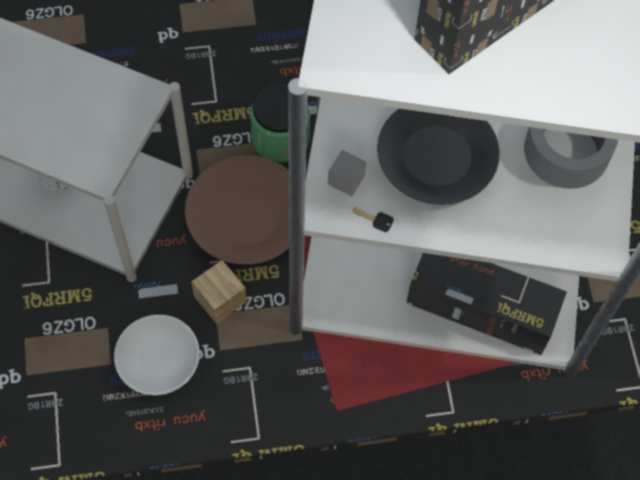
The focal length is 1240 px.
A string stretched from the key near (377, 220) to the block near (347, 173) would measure 0.2 feet.
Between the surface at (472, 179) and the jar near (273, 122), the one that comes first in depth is the surface at (472, 179).
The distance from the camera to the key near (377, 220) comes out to 4.9 feet.
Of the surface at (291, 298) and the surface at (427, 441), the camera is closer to the surface at (291, 298).
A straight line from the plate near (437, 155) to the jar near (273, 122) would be 1.2 feet long.
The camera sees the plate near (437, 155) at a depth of 5.0 feet.
